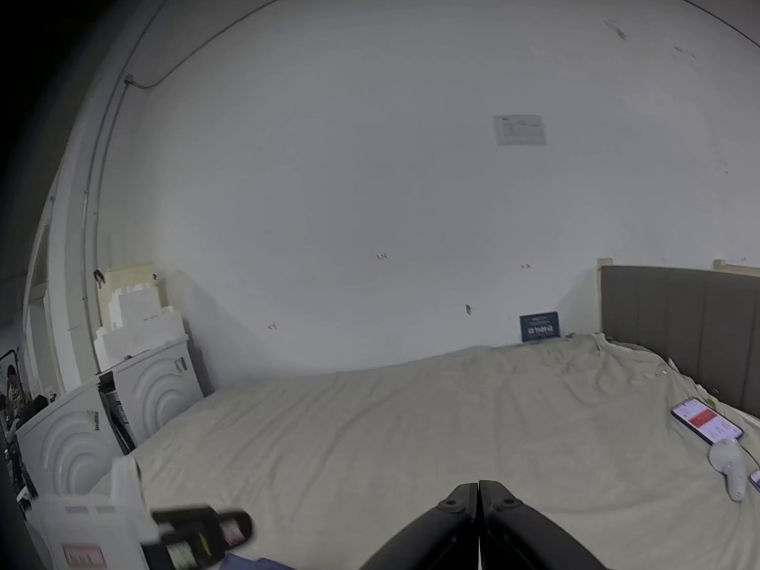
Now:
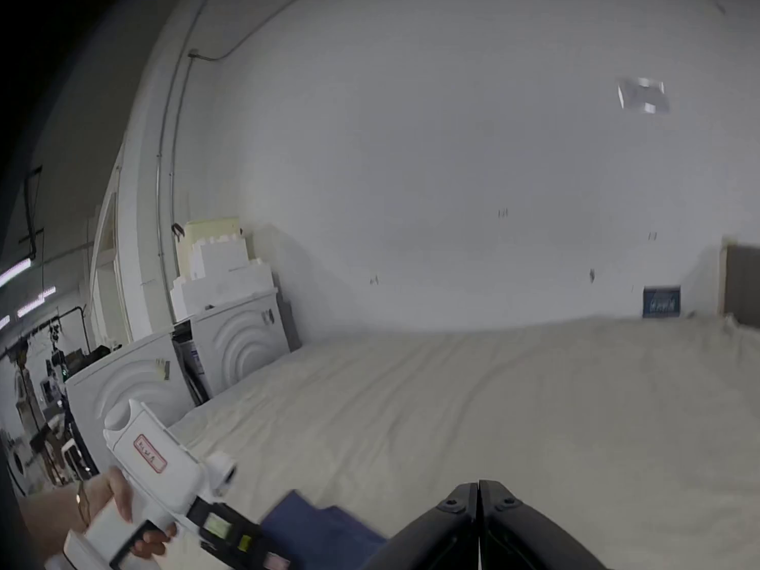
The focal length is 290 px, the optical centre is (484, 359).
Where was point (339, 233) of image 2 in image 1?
[240, 280]
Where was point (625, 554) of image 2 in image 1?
hidden
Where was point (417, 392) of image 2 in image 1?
[297, 435]
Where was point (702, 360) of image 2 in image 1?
[559, 383]
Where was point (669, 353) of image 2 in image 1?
[529, 379]
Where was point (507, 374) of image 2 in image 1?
[374, 413]
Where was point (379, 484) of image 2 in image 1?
[259, 515]
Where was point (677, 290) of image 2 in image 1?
[554, 314]
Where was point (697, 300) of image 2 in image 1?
[575, 322]
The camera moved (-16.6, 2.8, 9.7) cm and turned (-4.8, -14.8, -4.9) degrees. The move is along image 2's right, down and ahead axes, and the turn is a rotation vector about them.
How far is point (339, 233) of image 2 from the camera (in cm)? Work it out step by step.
In image 1: (240, 280)
Lens distortion: too large to triangulate
Depth ~ 123.2 cm
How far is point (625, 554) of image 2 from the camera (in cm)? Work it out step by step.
In image 1: hidden, so can't triangulate
Depth ~ 25.5 cm
